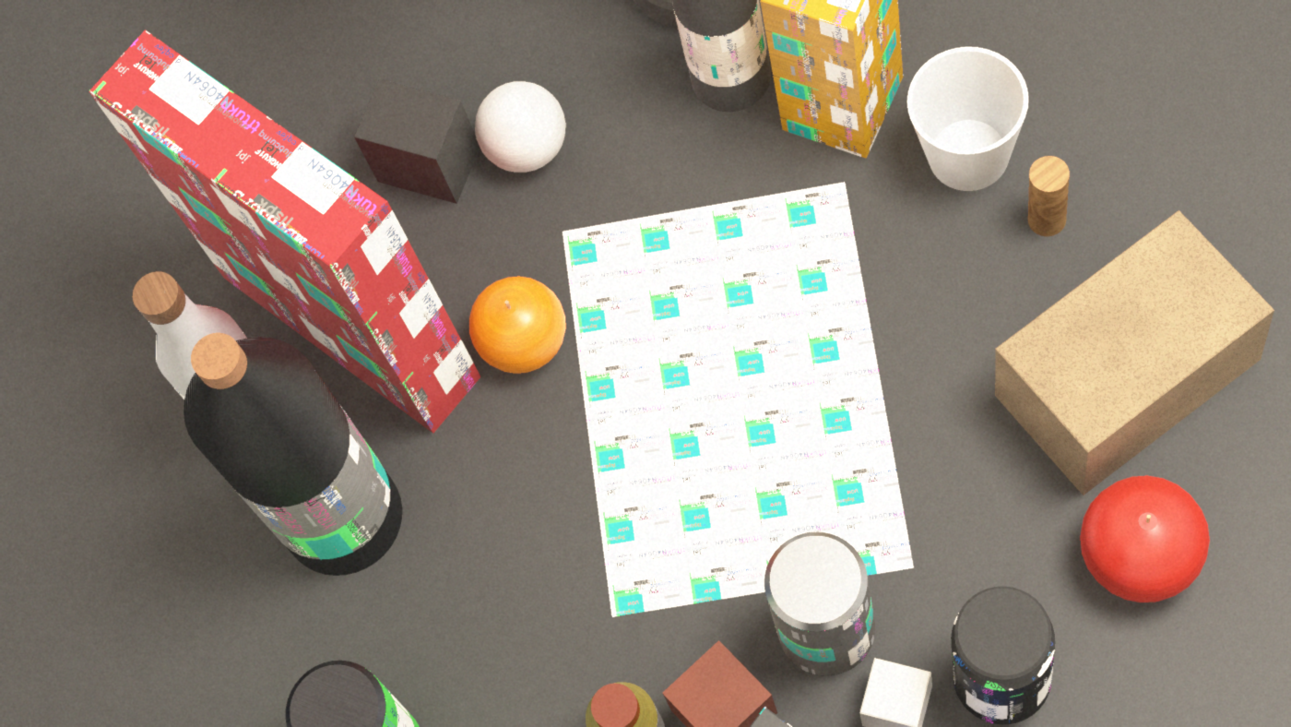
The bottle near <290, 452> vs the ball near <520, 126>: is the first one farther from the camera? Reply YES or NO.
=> NO
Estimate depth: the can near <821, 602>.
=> 1.56 m
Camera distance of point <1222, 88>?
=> 1.79 m
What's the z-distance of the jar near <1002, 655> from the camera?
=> 1.54 m
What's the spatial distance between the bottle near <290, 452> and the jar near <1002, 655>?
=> 0.46 m
